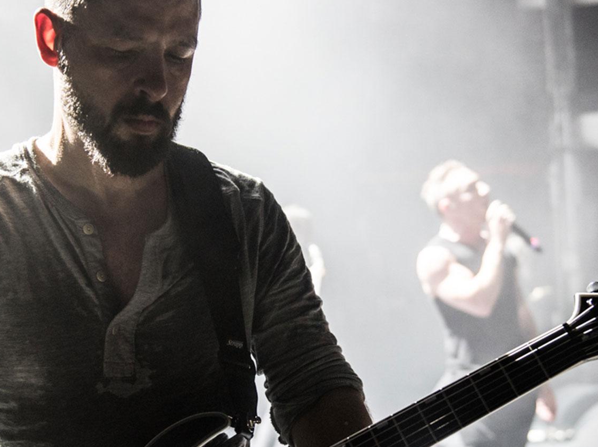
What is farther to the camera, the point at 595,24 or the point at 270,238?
the point at 595,24

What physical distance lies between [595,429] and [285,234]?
19.1 ft

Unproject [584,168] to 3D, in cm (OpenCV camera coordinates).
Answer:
(270, -51, 877)

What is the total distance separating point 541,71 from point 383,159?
1973 mm

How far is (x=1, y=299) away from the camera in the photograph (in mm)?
1862

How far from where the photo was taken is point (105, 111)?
6.27 ft

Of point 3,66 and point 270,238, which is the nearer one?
point 270,238

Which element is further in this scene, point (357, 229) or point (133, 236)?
point (357, 229)

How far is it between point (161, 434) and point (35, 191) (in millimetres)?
600

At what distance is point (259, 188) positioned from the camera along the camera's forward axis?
7.22 ft

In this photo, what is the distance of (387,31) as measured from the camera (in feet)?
26.1

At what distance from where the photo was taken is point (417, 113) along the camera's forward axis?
323 inches

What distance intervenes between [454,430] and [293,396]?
1.48 ft

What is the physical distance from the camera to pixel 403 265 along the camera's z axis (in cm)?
769

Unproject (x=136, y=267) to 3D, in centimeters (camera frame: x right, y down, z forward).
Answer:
(-35, 10, 201)

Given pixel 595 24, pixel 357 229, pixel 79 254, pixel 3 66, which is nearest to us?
pixel 79 254

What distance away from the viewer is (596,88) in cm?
930

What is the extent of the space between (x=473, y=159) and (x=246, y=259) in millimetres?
6786

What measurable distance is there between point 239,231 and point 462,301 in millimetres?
3095

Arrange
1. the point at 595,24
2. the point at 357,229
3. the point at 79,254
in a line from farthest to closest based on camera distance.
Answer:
1. the point at 595,24
2. the point at 357,229
3. the point at 79,254

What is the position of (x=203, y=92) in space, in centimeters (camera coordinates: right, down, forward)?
(-72, -98, 704)

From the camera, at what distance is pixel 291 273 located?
211 cm

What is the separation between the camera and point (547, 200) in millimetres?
8550
